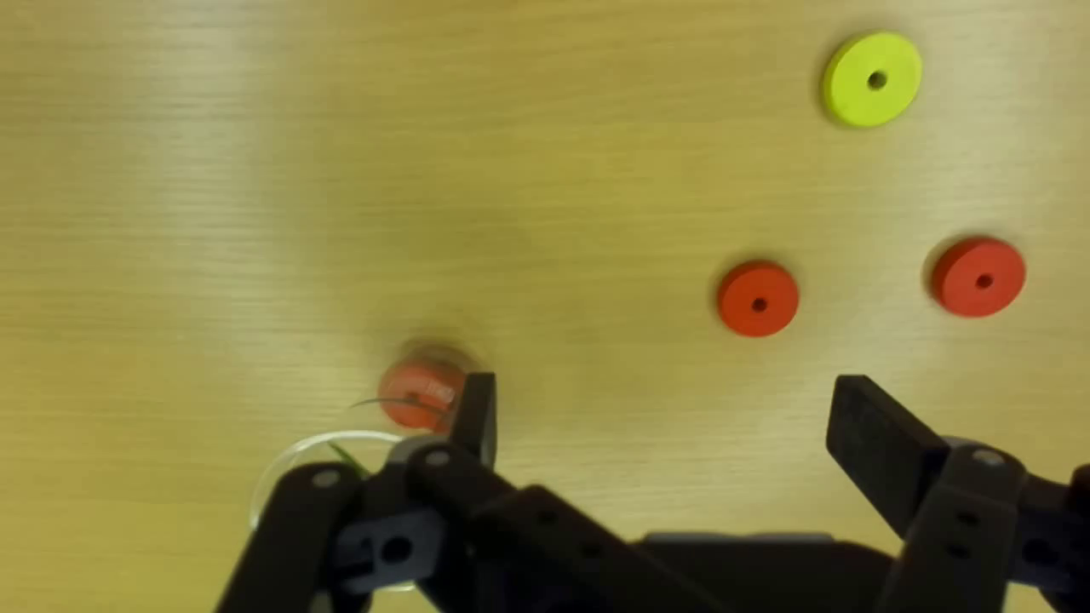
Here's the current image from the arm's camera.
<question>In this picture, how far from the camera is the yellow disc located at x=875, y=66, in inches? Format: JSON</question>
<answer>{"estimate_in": 9.9}</answer>
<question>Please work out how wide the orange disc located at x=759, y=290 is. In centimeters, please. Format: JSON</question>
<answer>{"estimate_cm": 3.7}</answer>
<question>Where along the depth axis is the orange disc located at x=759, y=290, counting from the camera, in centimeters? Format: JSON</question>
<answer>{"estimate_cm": 29.2}</answer>
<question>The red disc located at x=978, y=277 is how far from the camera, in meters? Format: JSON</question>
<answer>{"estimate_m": 0.284}</answer>
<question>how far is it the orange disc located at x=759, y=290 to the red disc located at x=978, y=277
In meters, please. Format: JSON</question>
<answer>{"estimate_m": 0.097}</answer>
